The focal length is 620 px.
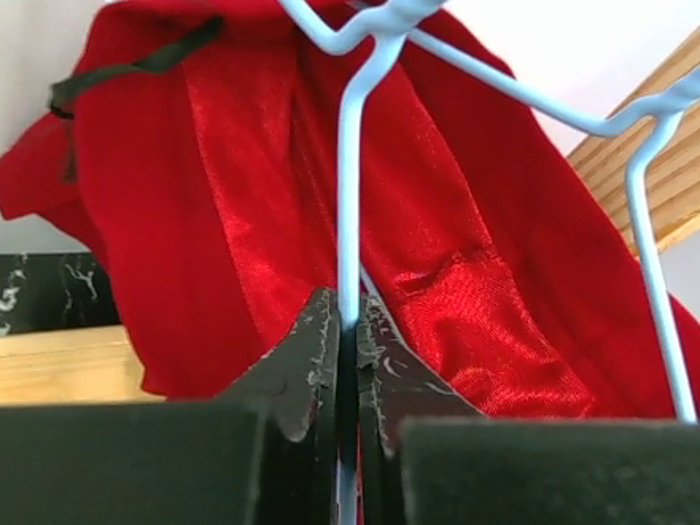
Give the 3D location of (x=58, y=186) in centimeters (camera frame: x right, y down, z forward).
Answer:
(-18.8, -4.9, 40.0)

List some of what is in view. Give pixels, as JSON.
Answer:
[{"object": "blue hanger", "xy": [349, 159]}]

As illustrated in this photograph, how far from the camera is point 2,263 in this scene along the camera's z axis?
1.828ft

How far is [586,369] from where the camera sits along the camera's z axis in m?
0.236

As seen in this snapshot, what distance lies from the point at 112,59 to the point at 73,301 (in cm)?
41.3

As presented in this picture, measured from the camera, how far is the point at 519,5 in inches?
17.63

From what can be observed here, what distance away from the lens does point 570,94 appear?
561mm

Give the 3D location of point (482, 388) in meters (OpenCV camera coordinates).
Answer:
(0.050, 0.047, 0.233)

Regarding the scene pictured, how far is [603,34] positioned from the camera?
496 mm

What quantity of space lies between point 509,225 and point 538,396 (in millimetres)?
66

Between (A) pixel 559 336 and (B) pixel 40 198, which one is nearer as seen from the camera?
(A) pixel 559 336

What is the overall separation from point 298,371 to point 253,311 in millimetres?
107

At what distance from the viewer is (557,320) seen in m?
0.235

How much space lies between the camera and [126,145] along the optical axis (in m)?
0.201

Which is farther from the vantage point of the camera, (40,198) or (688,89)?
(40,198)

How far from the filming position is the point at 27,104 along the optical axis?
413 millimetres

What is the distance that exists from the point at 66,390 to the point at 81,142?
379mm

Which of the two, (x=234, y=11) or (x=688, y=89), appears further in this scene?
(x=234, y=11)
